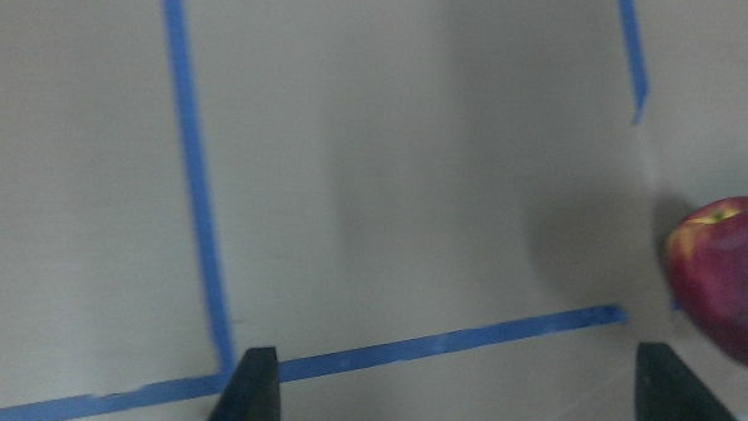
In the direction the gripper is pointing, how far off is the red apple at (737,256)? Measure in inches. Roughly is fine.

Approx. 4 in

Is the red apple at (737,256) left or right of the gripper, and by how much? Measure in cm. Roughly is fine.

13 cm right

